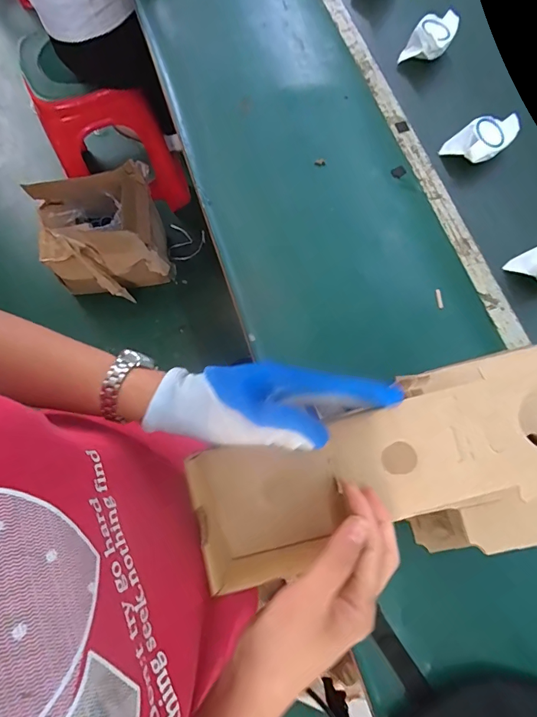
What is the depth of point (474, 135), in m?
0.656
